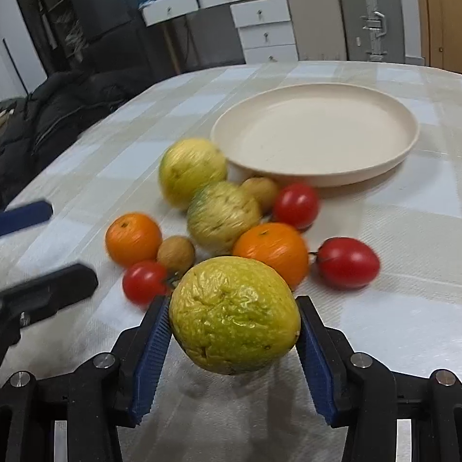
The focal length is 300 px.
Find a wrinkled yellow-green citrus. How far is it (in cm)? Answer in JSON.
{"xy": [235, 319], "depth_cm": 9.2}
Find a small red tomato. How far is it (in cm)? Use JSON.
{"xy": [347, 263], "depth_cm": 14.4}
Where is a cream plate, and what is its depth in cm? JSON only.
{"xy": [318, 134], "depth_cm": 27.6}
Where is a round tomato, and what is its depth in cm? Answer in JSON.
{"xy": [143, 282], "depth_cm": 16.3}
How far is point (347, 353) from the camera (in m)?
0.079
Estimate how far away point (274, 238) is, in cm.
15.0
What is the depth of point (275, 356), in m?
0.094
